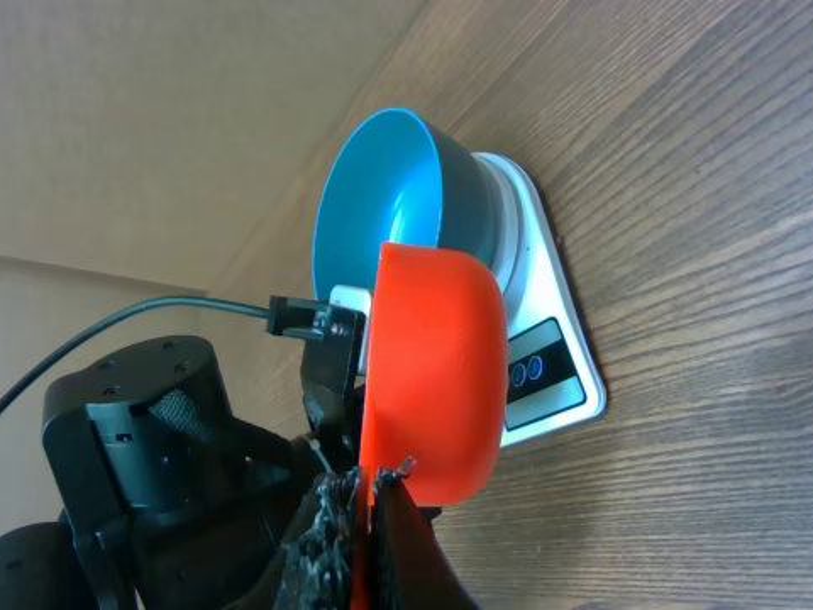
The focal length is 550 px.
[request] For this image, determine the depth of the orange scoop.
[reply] 10.7 cm.
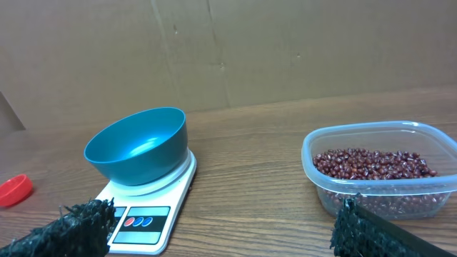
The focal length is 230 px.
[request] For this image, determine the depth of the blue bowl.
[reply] 44.3 cm.
